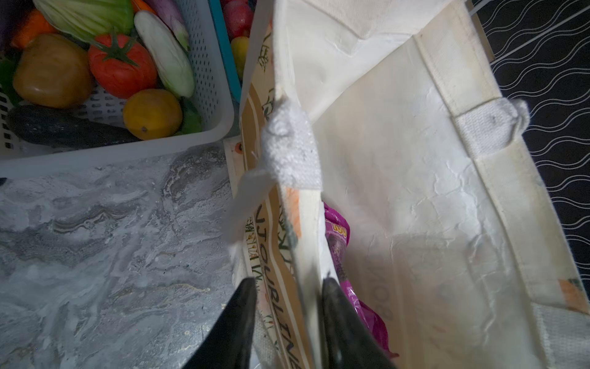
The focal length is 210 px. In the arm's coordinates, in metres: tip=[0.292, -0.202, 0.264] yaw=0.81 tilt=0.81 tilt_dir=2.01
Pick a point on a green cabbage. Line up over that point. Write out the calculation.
Green cabbage: pixel (86, 15)
Where the gripper would land: (288, 292)
Offset right in the picture ≈ -0.194 m
Offset up in the picture ≈ 0.264 m
Picture right, in the arm's axes = (cos(yaw), sin(yaw)) = (cos(0.81), sin(0.81)) = (0.689, 0.724)
Picture up, in the arm's axes = (-sin(yaw), cos(yaw)) = (-0.724, 0.689)
Move = offset right * picture right + offset up * picture up = -0.194 * (0.689, 0.724) + 0.264 * (-0.724, 0.689) = (-0.325, 0.041) m
Goal = tip + move = (0.292, -0.202) + (-0.325, 0.041) = (-0.033, -0.161) m
Distance to move = sqrt((-0.325)^2 + 0.041^2) = 0.328 m
Lined up before the move (within 0.02 m)? 0.328 >= 0.02, so no
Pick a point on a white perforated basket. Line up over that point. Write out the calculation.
White perforated basket: pixel (204, 80)
Where the gripper would land: (288, 292)
Offset right in the picture ≈ -0.057 m
Offset up in the picture ≈ 0.219 m
Picture right, in the arm's axes = (cos(yaw), sin(yaw)) = (cos(0.81), sin(0.81)) = (0.689, 0.724)
Picture up, in the arm's axes = (-sin(yaw), cos(yaw)) = (-0.724, 0.689)
Move = offset right * picture right + offset up * picture up = -0.057 * (0.689, 0.724) + 0.219 * (-0.724, 0.689) = (-0.198, 0.110) m
Goal = tip + move = (0.292, -0.202) + (-0.198, 0.110) = (0.094, -0.092) m
Distance to move = sqrt((-0.198)^2 + 0.110^2) = 0.227 m
Lined up before the move (within 0.02 m)? 0.227 >= 0.02, so no
